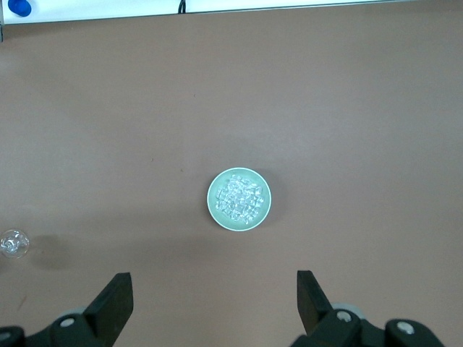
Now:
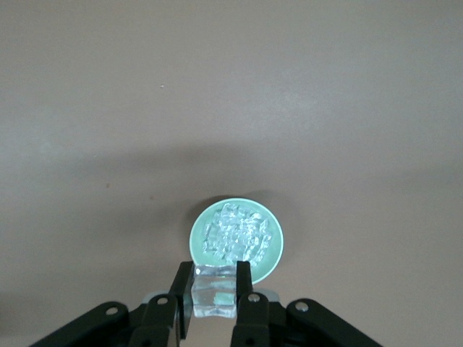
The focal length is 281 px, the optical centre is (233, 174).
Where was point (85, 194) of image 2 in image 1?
[136, 165]
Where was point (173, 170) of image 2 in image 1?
[198, 152]
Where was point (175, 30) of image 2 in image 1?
[206, 61]
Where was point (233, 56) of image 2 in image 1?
[243, 78]
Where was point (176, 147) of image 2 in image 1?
[201, 136]
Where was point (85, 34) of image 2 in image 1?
[149, 61]
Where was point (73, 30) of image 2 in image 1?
[142, 58]
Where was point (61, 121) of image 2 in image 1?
[126, 115]
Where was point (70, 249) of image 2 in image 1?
[120, 205]
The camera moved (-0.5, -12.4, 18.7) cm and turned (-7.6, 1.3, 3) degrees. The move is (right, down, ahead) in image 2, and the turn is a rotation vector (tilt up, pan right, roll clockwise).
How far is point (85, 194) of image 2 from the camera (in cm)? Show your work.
Match in image 1: (136, 165)
Lens distortion: small
Corrected for the turn = (136, 165) rotated by (7.6, -1.3, -3) degrees = (126, 132)
Parallax in y = 132 - 194 = -62 px
Pixels from centre = 132 - 174 = -42 px
Depth = (focal length × move down - pixels from centre × move ahead) / parallax = (281 × (-12.4) - (-42) × 18.7) / (-62) = (-3484.4 - (-785.4)) / (-62) = -2699 / (-62) = 43.5 cm
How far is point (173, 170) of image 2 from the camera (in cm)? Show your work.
Match in image 1: (198, 152)
Lens distortion: small
Corrected for the turn = (198, 152) rotated by (7.6, -1.3, -3) degrees = (189, 116)
Parallax in y = 116 - 170 = -54 px
Pixels from centre = 116 - 174 = -58 px
Depth = (focal length × move down - pixels from centre × move ahead) / parallax = (281 × (-12.4) - (-58) × 18.7) / (-54) = (-3484.4 - (-1084.6)) / (-54) = -2399.8 / (-54) = 44.4 cm
